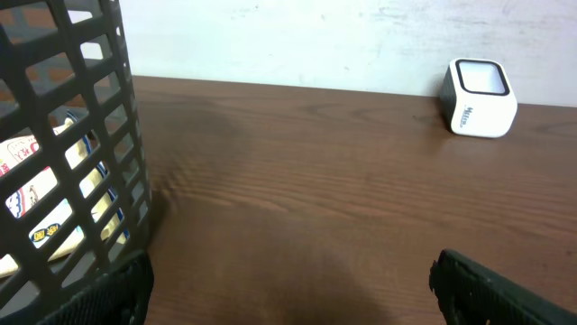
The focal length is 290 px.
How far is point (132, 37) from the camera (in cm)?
59.6
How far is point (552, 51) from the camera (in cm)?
51.2
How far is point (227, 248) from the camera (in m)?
0.288
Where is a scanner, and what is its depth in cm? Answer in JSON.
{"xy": [479, 97], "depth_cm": 43.4}
